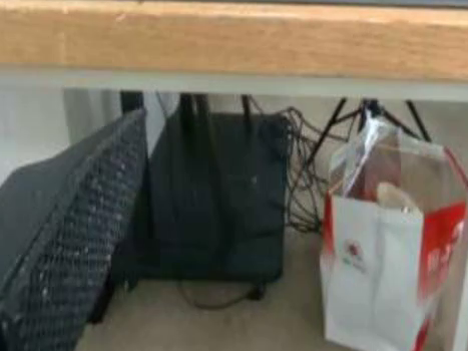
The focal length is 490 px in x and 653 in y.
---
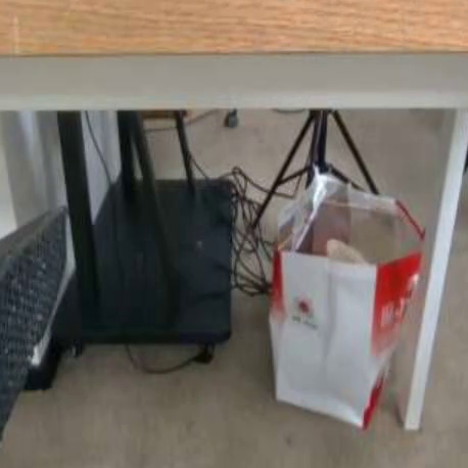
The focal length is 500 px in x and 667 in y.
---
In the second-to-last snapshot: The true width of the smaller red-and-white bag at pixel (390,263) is 11.3 inches.
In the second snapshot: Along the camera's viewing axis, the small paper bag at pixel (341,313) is 39.2 inches out.
